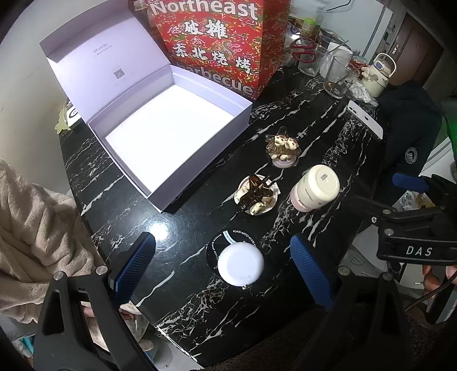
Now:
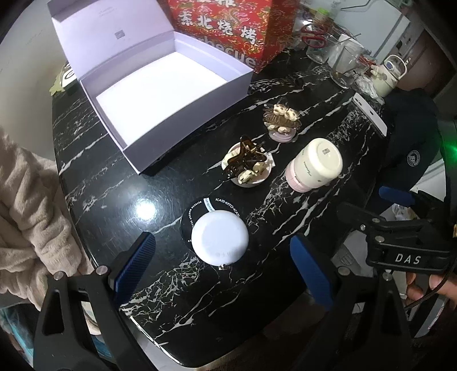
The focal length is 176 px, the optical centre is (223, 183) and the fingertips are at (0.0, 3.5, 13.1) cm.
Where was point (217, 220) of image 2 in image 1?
[238, 251]
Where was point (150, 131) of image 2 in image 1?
[169, 178]
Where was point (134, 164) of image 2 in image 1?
[156, 205]
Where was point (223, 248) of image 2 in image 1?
[245, 272]
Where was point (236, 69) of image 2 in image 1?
[236, 102]
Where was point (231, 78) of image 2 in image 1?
[233, 112]
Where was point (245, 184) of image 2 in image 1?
[257, 214]
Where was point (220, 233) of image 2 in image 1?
[241, 261]
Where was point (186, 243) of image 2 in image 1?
[211, 269]
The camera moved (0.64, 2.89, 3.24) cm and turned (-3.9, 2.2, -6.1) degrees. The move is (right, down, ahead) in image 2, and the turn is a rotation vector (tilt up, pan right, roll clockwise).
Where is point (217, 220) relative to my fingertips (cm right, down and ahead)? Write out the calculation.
In image 1: (238, 251)
Lens distortion: too large to triangulate
Estimated depth ≈ 14.5 cm
Right of the camera ≈ -0.5 cm
Down from the camera ≈ 3.2 cm
Offset = (right, down, depth) − fingertips = (-0.5, 3.2, 14.5) − (0.0, 3.5, 13.1) = (-0.5, -0.3, 1.4) cm
Between the fingers? maybe
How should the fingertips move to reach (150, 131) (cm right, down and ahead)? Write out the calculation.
In image 1: (169, 178)
Lens distortion: too large to triangulate
Estimated depth ≈ 17.6 cm
Right of the camera ≈ -8.0 cm
Down from the camera ≈ -5.7 cm
Offset = (right, down, depth) − fingertips = (-8.0, -5.7, 17.6) − (0.0, 3.5, 13.1) = (-8.0, -9.2, 4.5) cm
Between the fingers? no
